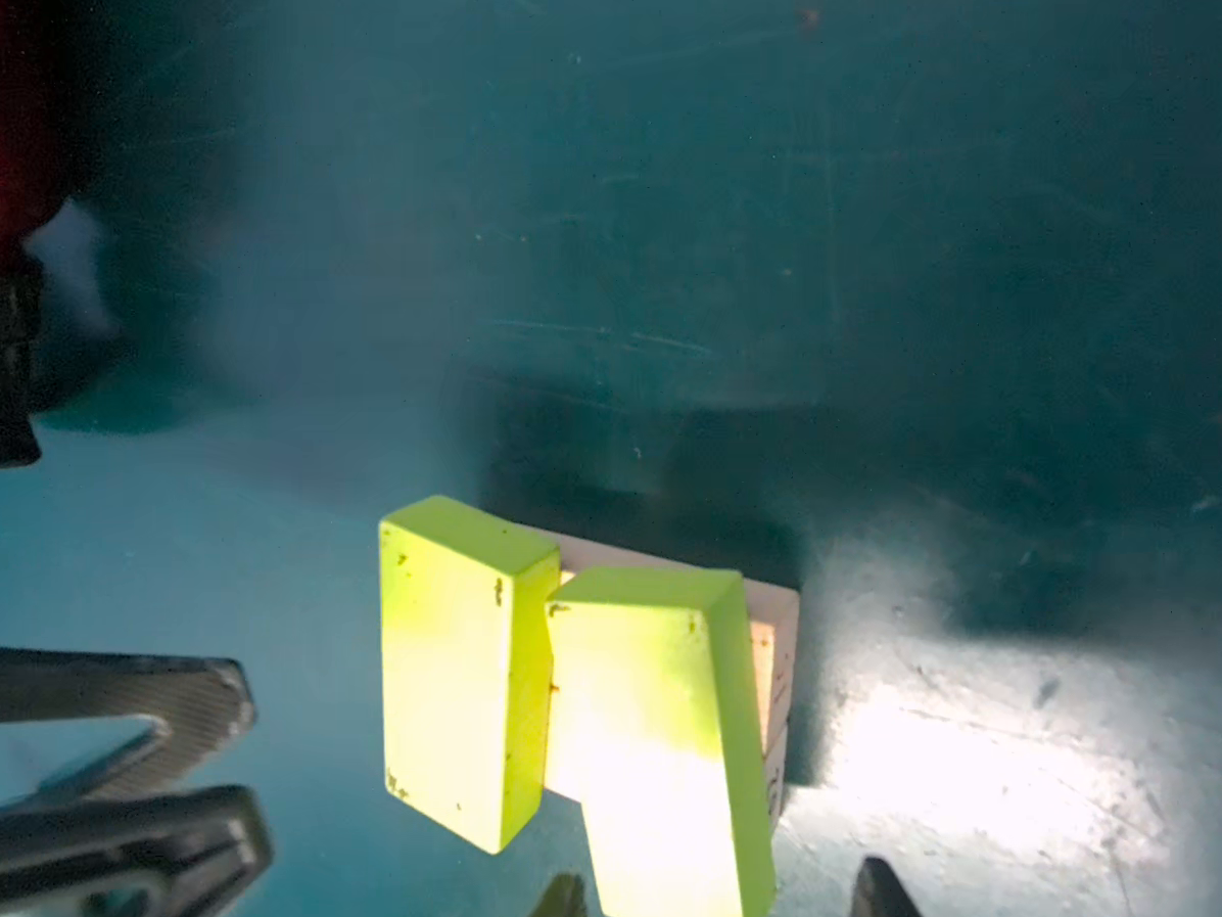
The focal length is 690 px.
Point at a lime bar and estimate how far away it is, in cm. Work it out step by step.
Location: (466, 568)
Edges: (470, 507), (470, 841)
Span in pixels = 841 - 507 = 334 px
Physical span ≈ 6.0 cm
Depth = focal length × physical span / span in pixels = 690 × 6.0 / 334 = 12.4 cm
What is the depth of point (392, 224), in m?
0.14
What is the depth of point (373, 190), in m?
0.14
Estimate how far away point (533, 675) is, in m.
0.12
